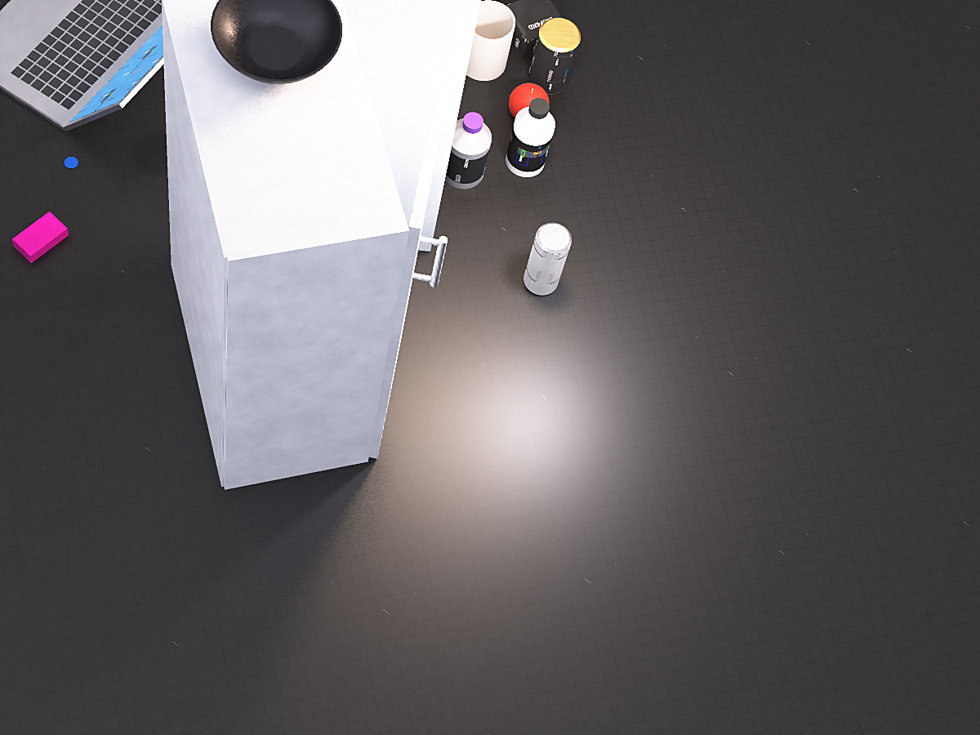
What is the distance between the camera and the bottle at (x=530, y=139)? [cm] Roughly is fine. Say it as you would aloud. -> Two hundred ninety-one centimetres
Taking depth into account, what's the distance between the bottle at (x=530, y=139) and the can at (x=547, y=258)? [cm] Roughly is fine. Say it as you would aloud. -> Twenty-one centimetres
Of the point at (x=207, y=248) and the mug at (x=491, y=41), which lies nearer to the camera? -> The point at (x=207, y=248)
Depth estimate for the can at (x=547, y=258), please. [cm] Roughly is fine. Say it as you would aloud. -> Two hundred eighty-one centimetres
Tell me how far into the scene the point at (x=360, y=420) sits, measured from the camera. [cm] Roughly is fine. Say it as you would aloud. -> Two hundred sixty-one centimetres
